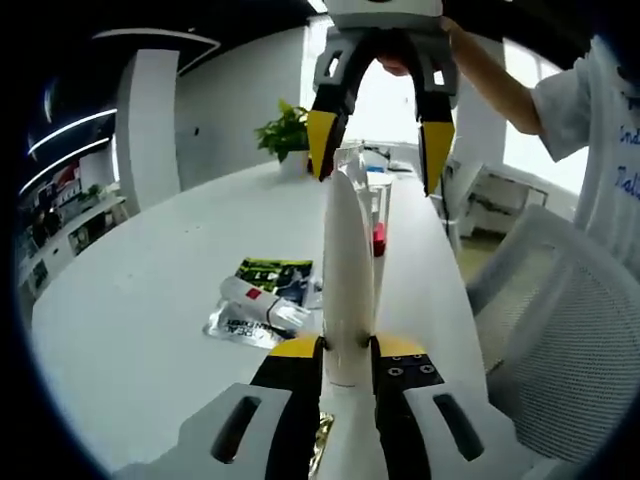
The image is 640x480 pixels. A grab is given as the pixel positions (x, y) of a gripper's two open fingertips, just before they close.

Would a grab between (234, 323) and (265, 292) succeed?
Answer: Yes

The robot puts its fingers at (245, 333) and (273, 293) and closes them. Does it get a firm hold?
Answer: Yes

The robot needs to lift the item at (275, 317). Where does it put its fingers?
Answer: [[238, 329], [276, 294]]

